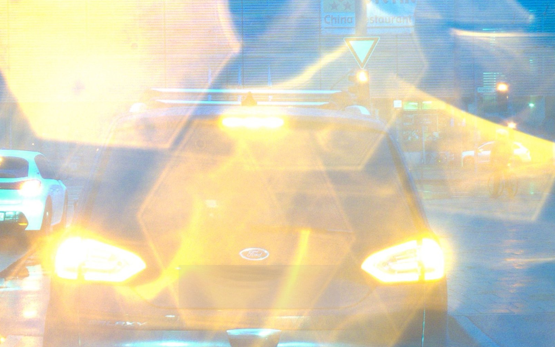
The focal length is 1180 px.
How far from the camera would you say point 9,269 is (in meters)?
17.7

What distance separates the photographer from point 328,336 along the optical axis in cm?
471

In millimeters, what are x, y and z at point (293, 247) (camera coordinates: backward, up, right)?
(-4726, -294, 65)

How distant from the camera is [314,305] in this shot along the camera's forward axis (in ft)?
15.4

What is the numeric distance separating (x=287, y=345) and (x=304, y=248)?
1.28ft

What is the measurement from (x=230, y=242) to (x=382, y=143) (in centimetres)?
74

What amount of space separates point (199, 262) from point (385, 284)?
772 mm

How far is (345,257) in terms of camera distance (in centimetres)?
471

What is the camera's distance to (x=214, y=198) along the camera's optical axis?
4.72 meters

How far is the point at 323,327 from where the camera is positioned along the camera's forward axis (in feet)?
15.4

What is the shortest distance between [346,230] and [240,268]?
45cm

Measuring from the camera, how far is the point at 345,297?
15.4 ft

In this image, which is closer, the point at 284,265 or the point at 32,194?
the point at 284,265

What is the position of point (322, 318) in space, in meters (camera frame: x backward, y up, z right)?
(-4.69, -0.57, 0.18)

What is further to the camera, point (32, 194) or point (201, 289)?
point (32, 194)

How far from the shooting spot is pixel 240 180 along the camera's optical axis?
4719mm

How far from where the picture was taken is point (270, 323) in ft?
15.5

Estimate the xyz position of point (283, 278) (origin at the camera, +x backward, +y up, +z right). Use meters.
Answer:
(-4.71, -0.42, 0.02)

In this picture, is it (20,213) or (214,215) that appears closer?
(214,215)

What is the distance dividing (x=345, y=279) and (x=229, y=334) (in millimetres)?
511

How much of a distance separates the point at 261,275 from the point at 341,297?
0.33 metres
